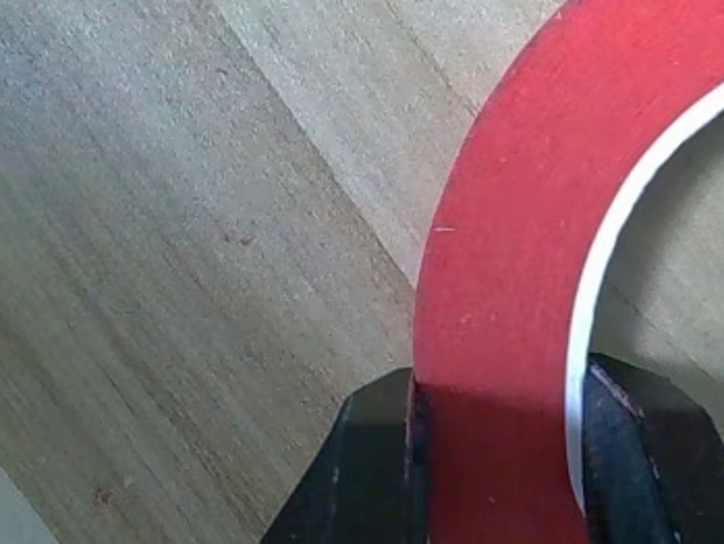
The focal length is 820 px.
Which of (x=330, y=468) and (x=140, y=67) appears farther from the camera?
(x=140, y=67)

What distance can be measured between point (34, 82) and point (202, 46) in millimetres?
24

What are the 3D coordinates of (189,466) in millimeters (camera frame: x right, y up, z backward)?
(-23, -27, -112)

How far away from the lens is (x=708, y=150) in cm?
10.2

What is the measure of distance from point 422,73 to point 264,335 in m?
0.04

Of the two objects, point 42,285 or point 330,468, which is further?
point 42,285

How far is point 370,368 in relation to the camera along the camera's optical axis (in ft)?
0.36

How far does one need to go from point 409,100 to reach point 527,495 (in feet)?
0.17

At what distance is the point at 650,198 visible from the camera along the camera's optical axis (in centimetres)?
10.3

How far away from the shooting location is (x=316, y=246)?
0.365ft

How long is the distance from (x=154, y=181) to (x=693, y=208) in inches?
2.81

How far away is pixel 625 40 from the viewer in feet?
0.30

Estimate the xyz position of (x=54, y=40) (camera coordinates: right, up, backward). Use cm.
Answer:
(-4.1, 3.1, -11.4)

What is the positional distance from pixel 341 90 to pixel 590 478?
0.06 m

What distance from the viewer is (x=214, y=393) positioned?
0.11 meters

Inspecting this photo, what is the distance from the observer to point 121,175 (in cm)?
11.3

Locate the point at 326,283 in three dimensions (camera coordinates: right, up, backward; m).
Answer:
(-0.004, -0.002, -0.111)

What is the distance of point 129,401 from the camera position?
112 mm

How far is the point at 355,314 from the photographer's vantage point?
111mm

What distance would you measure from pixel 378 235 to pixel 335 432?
0.04 m
